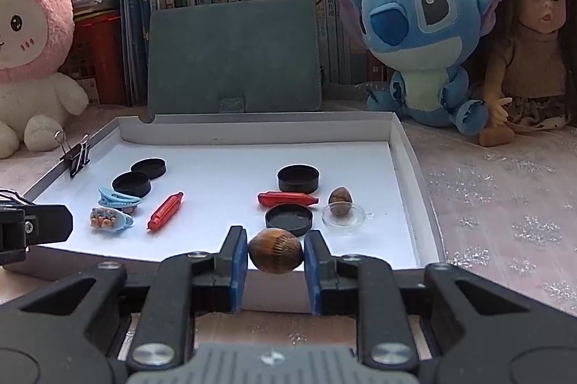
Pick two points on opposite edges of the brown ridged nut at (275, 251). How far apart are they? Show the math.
Real span ≈ 1.7 cm
Edge pixels: (275, 228), (275, 273)
Span in the image = 273 - 228 = 45 px
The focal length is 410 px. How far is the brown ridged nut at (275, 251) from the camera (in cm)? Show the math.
Depth = focal length × real span / span in the image = 410 × 1.7 / 45 = 15.5 cm
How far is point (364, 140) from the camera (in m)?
0.408
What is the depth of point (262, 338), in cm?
20.2
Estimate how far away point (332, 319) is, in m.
0.211
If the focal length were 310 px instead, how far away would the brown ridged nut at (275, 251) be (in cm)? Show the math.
Depth = focal length × real span / span in the image = 310 × 1.7 / 45 = 11.7 cm
